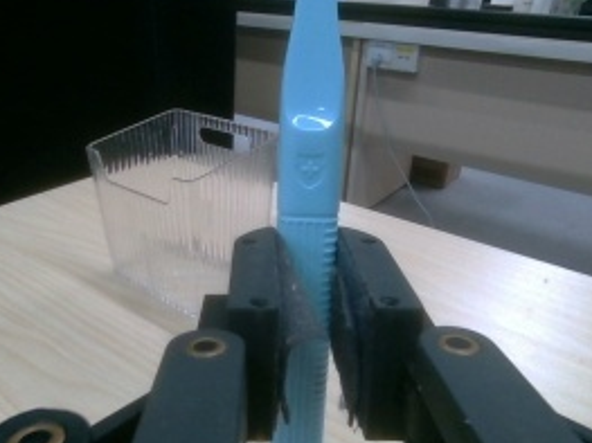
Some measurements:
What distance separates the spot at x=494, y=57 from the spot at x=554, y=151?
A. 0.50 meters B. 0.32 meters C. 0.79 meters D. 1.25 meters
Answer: B
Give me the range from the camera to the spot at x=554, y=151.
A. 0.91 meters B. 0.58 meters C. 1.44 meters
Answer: C
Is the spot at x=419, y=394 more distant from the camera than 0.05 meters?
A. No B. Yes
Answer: B
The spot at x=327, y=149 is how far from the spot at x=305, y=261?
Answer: 0.02 meters.
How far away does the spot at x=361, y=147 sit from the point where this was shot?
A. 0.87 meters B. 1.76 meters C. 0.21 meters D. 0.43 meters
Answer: B
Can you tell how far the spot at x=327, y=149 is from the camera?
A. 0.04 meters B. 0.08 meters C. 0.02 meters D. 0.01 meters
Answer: B
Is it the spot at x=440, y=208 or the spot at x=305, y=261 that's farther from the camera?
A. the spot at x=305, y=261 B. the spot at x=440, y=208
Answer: B
